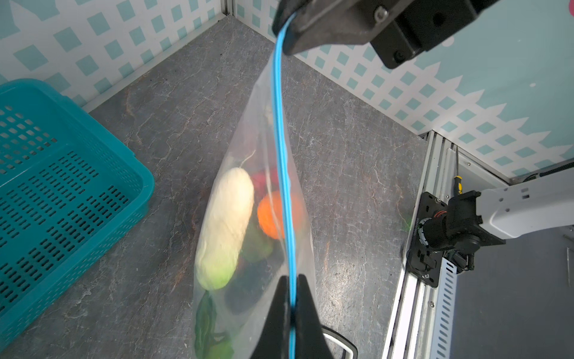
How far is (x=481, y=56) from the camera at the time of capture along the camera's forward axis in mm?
436

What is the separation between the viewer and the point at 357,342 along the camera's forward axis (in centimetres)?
35.5

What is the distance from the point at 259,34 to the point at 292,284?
0.69m

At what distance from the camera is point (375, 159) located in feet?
1.72

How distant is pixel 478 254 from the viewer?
0.48m

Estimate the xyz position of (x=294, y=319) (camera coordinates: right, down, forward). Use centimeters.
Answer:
(0.1, 4.8, 7.1)

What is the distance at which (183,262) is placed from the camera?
0.34 m

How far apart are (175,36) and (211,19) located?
0.14m

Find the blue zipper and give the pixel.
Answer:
(281, 124)

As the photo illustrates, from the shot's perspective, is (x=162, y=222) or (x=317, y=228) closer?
(x=162, y=222)

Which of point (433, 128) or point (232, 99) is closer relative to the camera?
point (232, 99)

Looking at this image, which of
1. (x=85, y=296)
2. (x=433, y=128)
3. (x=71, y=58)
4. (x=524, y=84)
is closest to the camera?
(x=85, y=296)

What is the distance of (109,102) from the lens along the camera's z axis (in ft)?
1.37

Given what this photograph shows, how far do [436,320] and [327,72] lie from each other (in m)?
0.65

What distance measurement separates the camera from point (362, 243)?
0.43 metres

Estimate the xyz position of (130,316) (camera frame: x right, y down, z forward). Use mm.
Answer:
(-241, 202, 301)

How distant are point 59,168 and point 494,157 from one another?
102.6 cm

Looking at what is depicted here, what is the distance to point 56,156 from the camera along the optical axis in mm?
356
